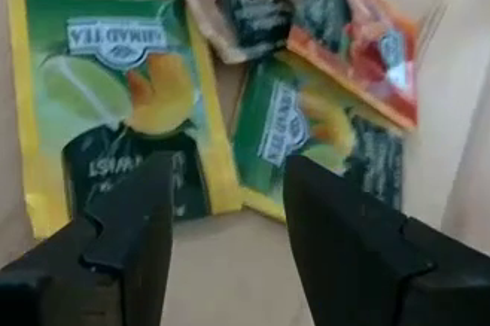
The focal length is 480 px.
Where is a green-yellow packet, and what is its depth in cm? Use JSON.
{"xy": [116, 85], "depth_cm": 15.0}
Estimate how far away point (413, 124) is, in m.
0.206
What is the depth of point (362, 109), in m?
0.196
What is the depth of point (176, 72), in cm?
16.2
